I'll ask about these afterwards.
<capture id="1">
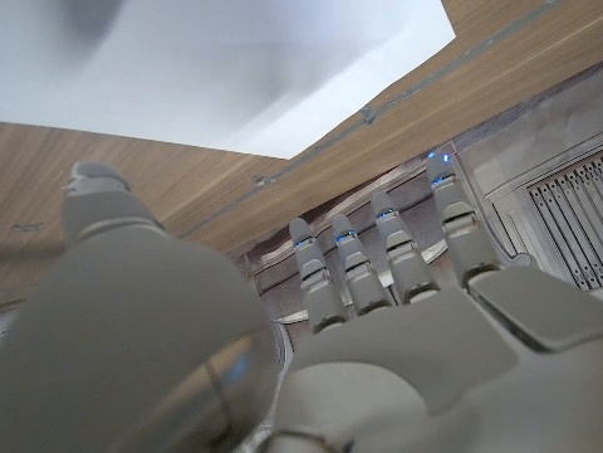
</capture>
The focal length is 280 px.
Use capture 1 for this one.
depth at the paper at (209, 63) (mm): 185
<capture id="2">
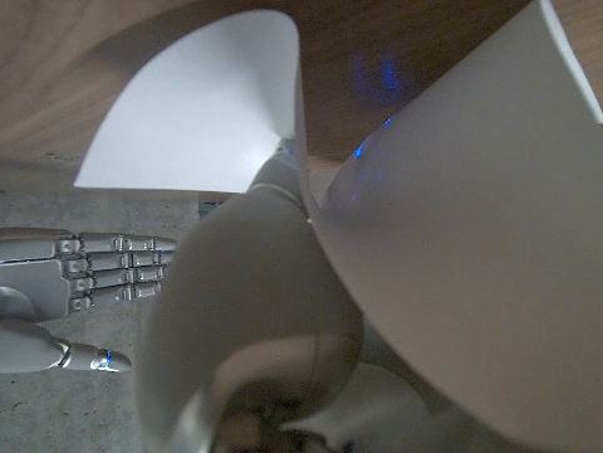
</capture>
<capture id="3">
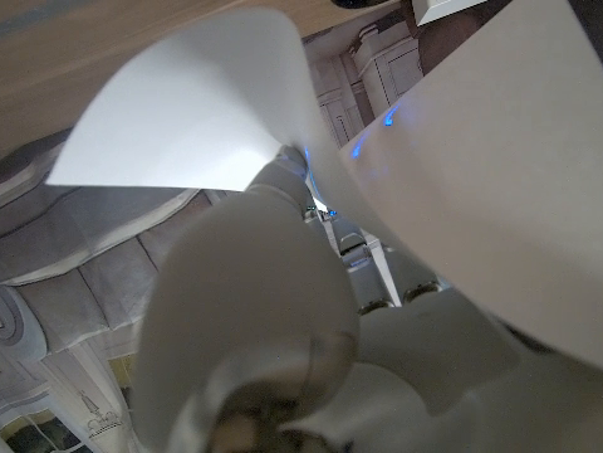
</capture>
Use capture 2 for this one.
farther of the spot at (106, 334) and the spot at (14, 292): spot at (106, 334)
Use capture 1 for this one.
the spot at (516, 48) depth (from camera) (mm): 276
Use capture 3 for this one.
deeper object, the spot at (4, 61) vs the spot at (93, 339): spot at (93, 339)
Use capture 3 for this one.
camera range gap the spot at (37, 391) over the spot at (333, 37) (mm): 236
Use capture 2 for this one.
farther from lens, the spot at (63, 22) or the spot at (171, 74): spot at (171, 74)
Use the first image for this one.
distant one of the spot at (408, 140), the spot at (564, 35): spot at (408, 140)
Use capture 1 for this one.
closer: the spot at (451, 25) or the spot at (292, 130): spot at (451, 25)
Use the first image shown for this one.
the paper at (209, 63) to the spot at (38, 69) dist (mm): 81
